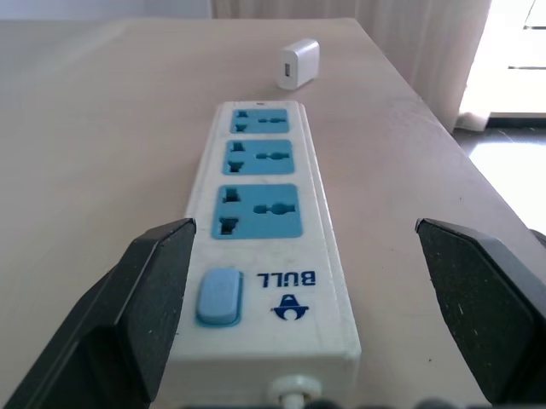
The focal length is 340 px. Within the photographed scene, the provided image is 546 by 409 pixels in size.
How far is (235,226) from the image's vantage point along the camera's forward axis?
126 millimetres

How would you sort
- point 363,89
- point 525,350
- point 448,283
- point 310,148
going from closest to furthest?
point 525,350, point 448,283, point 310,148, point 363,89

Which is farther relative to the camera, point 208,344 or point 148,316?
point 208,344

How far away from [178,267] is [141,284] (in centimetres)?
2.3

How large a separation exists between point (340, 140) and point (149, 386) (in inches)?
8.18

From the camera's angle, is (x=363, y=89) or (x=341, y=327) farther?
(x=363, y=89)

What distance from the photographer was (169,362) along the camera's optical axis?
0.282 feet

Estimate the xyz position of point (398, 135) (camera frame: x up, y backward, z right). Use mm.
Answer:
(52, -245, 92)

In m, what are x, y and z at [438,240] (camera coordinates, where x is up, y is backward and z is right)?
(-0.010, -0.092, 0.046)

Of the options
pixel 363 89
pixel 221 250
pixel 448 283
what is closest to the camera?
pixel 448 283

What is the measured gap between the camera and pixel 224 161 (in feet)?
0.518

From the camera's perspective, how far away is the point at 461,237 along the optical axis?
0.080 meters

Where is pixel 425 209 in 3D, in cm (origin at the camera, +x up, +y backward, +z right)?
(-0.2, -18.0, 8.2)

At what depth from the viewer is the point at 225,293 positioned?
98mm

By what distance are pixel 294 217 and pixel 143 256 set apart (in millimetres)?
65

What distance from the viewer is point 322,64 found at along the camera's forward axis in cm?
37.5

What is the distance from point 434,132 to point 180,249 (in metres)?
0.223

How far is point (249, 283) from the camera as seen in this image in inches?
4.06

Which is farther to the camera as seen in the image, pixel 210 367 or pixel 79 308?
pixel 210 367

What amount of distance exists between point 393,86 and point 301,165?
0.218 m

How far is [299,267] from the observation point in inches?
4.23

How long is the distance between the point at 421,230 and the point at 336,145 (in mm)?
141

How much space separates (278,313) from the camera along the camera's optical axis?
0.312 feet
